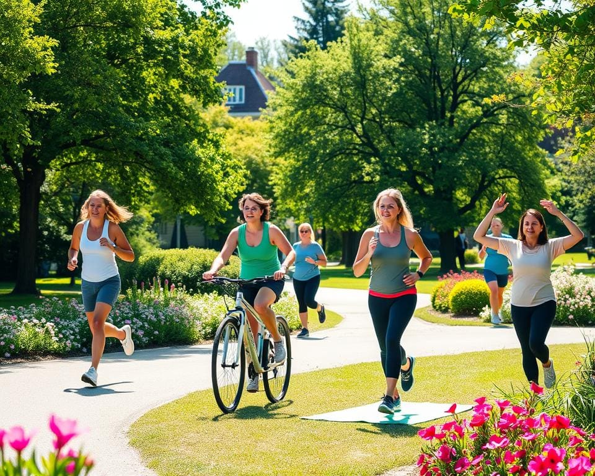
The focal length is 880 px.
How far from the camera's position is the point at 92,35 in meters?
22.0

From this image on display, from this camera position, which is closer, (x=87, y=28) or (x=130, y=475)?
(x=130, y=475)

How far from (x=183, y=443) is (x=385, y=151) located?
116 feet

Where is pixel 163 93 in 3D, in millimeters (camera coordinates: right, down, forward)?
(-3867, -4172, 25406)

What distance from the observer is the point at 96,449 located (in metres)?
6.60

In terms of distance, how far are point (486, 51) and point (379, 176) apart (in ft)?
26.9

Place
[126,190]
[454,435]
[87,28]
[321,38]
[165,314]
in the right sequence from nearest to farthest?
[454,435] < [165,314] < [87,28] < [126,190] < [321,38]

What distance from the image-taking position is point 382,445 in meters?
6.59

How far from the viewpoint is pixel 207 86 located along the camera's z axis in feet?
84.4

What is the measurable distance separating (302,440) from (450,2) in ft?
123

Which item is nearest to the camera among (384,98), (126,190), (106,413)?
(106,413)

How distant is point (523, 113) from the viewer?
4141 centimetres

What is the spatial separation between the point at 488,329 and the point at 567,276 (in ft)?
9.28

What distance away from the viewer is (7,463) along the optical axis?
8.52 feet

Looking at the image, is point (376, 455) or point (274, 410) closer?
point (376, 455)

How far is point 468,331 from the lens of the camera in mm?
16484

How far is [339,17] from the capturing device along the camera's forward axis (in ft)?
215

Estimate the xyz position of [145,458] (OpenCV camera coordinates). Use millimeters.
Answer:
(-1087, 1574, 6270)

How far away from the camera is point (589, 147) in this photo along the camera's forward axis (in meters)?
11.1

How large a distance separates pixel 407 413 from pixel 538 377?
2232 millimetres

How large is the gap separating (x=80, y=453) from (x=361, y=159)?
41.0 metres

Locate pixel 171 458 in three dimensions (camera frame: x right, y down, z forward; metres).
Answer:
(-0.89, 1.56, 6.23)

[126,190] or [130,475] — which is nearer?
[130,475]
